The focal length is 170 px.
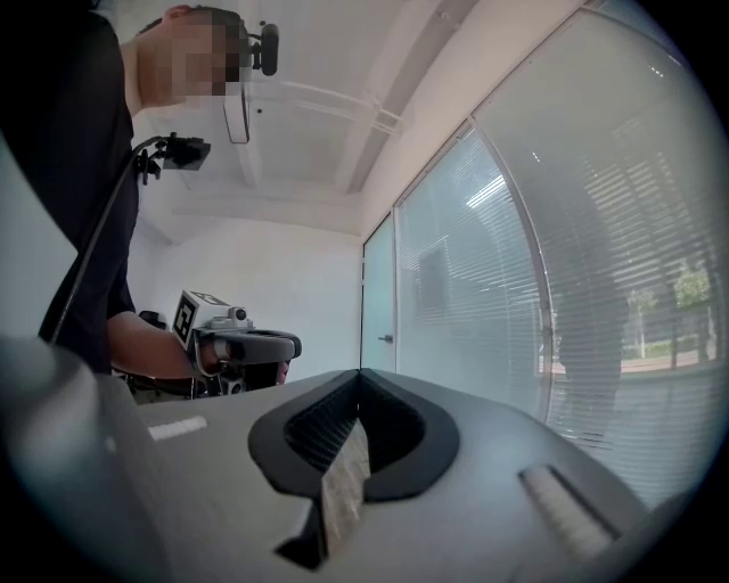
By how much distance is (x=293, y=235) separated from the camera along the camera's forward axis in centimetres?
210.1

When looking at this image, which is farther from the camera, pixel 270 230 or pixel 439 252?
pixel 270 230

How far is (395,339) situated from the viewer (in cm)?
126.7

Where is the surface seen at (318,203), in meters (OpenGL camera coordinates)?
(-0.608, 1.177, -2.308)

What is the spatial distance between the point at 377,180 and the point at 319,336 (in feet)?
6.610

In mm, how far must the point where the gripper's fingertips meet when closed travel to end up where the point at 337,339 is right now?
1963

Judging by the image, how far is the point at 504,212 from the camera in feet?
1.892

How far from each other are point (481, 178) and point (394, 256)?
2.834 feet

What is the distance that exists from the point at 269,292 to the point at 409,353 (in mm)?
1646

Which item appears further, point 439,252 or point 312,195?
point 312,195

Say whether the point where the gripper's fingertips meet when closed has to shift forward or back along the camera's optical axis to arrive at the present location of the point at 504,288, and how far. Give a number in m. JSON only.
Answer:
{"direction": "forward", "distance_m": 0.476}

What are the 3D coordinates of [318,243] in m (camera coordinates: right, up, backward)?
(-0.548, 0.543, -2.164)

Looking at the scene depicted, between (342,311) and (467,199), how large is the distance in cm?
168.4

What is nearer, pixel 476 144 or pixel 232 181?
pixel 476 144

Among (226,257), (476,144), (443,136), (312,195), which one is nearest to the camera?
(476,144)

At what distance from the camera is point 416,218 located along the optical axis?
47.65 inches

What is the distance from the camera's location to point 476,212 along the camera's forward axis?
0.721 metres

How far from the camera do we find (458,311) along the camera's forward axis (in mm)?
802

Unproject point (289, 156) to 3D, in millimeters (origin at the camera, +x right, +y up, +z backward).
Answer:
(-926, 1684, -1856)

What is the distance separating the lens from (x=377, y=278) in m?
1.742

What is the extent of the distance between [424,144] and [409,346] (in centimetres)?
153.8

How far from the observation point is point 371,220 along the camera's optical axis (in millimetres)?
2015

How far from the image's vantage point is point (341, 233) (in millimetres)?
2279

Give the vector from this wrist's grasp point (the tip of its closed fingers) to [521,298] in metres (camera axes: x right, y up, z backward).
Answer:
(0.610, 0.001, -0.402)

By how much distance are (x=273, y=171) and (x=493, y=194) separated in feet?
8.561

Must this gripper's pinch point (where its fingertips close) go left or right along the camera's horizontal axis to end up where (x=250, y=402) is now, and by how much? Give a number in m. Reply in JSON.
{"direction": "left", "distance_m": 0.036}

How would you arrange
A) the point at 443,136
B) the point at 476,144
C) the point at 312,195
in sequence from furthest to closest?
the point at 312,195
the point at 443,136
the point at 476,144
